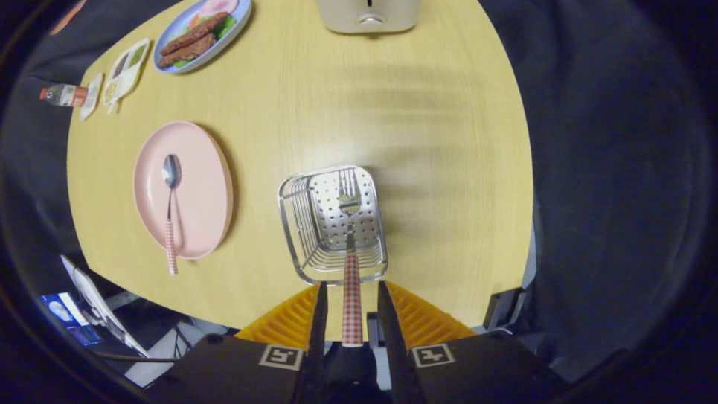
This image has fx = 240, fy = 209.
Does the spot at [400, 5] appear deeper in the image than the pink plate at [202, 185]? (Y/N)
N.
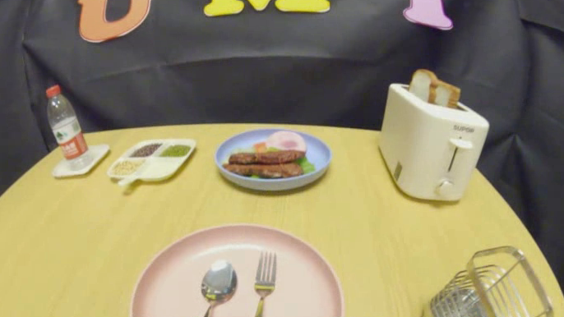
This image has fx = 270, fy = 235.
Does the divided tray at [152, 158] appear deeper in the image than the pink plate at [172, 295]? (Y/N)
Y.
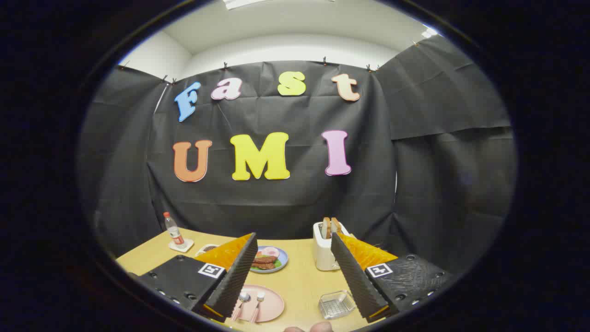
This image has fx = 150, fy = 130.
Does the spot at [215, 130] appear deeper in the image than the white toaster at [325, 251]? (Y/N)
Y.
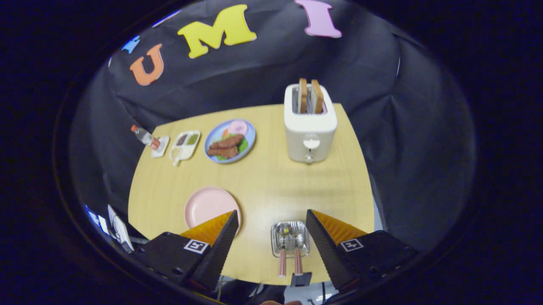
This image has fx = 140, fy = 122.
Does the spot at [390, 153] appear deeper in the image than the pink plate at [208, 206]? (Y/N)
Y.
